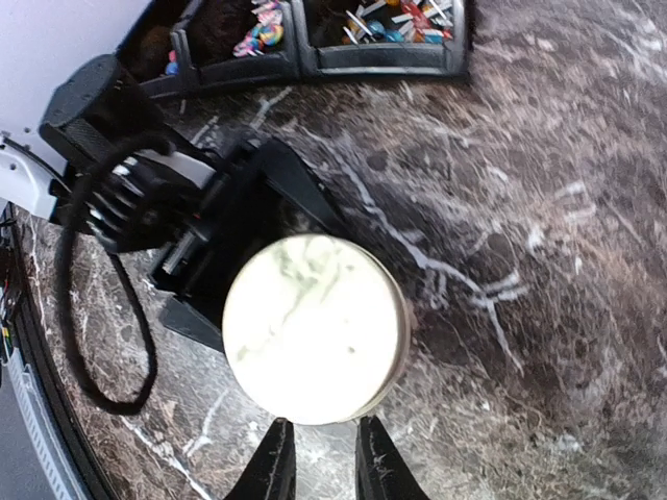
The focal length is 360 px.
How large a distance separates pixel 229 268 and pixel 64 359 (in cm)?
27.7

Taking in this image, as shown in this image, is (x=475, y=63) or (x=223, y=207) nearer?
(x=223, y=207)

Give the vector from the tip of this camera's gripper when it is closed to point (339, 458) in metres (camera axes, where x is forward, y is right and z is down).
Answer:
(0.097, 0.009, 0.074)

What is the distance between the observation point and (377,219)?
226 millimetres

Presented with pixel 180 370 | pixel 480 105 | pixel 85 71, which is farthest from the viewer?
pixel 180 370

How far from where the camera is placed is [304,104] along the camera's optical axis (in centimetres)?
27.9

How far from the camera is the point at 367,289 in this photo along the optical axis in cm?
14.2

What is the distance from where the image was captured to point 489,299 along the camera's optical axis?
0.186 metres

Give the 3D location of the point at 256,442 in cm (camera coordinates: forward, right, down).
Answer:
(21.2, -4.4, 12.8)

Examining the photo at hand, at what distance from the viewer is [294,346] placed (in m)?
0.147

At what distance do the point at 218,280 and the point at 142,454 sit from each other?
181mm

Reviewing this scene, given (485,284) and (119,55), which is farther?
(119,55)

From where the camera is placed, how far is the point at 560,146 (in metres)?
0.191

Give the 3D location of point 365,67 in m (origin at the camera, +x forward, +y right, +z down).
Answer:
(0.224, 0.029, -0.127)

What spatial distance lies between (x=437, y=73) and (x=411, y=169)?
0.067 meters

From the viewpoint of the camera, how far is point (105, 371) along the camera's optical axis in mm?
284

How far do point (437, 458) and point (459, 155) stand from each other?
187 mm

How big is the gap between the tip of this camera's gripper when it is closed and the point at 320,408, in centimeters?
4.4

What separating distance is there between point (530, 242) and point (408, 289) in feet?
0.261

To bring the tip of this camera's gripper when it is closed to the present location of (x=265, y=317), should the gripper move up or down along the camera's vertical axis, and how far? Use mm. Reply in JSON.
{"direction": "up", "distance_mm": 22}

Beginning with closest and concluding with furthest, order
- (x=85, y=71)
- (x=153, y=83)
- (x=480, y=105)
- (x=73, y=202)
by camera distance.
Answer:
(x=73, y=202)
(x=85, y=71)
(x=480, y=105)
(x=153, y=83)

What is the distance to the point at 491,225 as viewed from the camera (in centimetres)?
19.7

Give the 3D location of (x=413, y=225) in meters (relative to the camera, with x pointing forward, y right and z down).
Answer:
(0.216, 0.055, -0.015)

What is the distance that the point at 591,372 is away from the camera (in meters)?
0.151

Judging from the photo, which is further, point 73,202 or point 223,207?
point 223,207

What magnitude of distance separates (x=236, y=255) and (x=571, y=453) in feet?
0.768

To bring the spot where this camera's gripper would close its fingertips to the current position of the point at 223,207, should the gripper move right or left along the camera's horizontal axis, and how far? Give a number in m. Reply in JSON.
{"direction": "left", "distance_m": 0.053}
